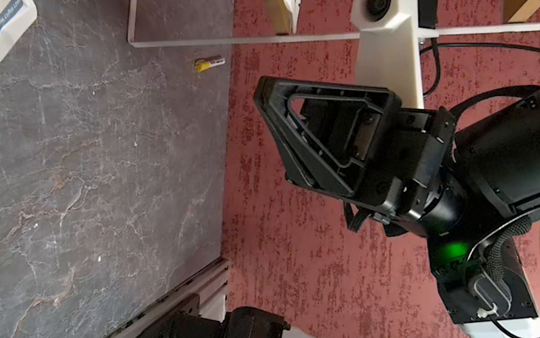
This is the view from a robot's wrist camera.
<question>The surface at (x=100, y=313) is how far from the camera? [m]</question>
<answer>0.38 meters.</answer>
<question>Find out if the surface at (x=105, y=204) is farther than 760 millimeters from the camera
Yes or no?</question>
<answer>No.</answer>
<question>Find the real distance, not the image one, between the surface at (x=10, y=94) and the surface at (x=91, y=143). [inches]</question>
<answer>4 inches.</answer>
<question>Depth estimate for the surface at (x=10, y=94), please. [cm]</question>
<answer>25 centimeters.</answer>
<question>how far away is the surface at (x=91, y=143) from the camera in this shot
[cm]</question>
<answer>35 centimeters.</answer>
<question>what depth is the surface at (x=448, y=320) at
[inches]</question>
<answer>32 inches.</answer>
